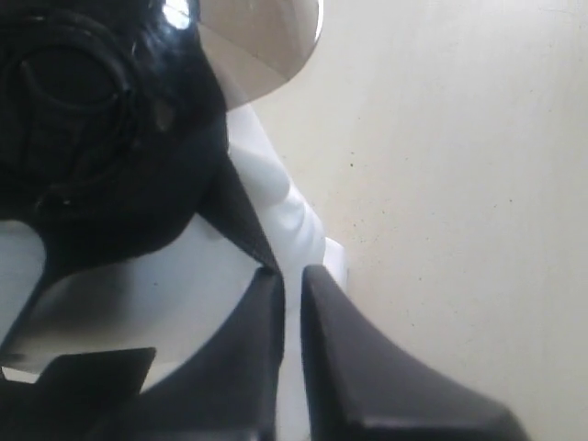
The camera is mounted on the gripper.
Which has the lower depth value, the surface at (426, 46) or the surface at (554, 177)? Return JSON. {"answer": "surface at (554, 177)"}
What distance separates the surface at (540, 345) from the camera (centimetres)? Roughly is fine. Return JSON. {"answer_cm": 30}
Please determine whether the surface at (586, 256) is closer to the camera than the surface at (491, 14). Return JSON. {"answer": true}
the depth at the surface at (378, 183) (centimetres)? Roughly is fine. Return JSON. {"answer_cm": 41}
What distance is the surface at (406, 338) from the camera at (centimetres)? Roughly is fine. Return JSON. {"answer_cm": 34}
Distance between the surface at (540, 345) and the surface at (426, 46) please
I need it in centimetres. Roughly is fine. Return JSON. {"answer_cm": 30}
